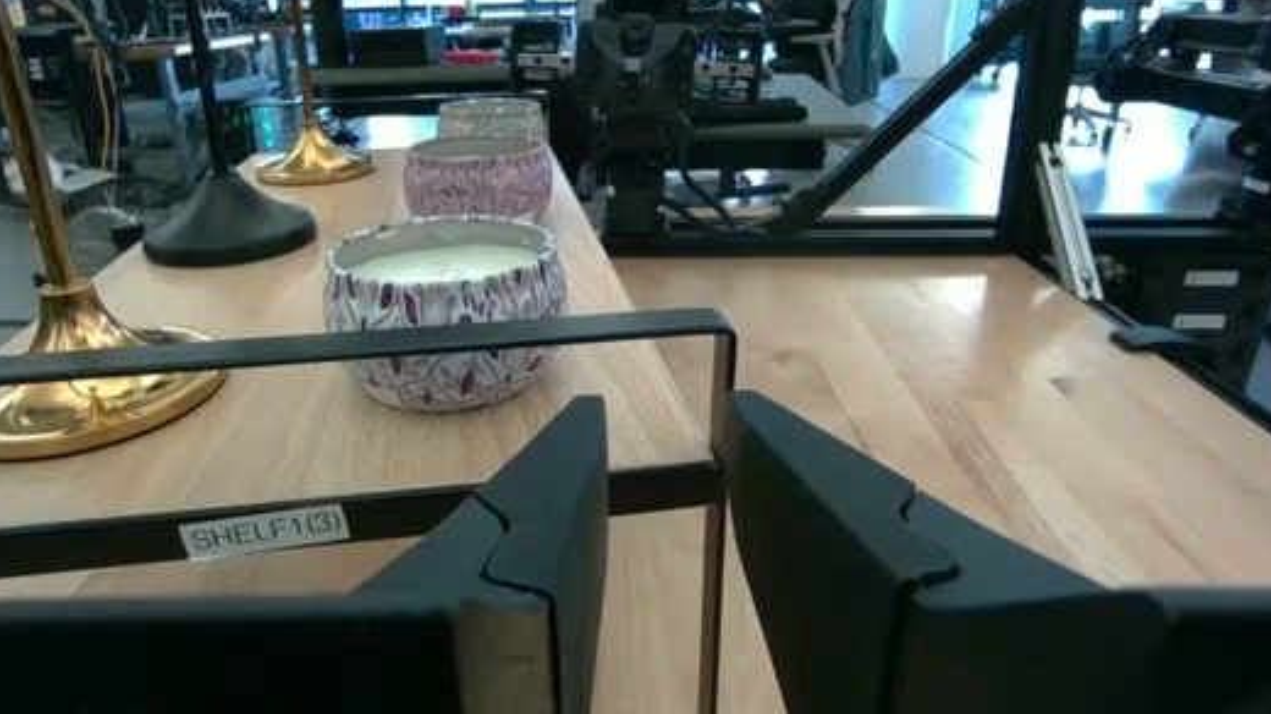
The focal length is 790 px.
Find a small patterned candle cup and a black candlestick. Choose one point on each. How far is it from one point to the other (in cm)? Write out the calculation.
Small patterned candle cup: pixel (470, 177), depth: about 31.1 cm
Black candlestick: pixel (230, 226), depth: about 31.2 cm
Offset in the image plane: about 9.7 cm
Depth offset = 31.2 - 31.1 = 0.1 cm
Total distance = sqrt(offset in the image plane^2 + depth offset^2) = sqrt(9.7^2 + 0.1^2) = 9.7 cm
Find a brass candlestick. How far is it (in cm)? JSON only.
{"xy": [20, 421], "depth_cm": 17.9}
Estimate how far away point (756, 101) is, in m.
1.073
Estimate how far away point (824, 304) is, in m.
0.641
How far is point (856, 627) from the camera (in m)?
0.066
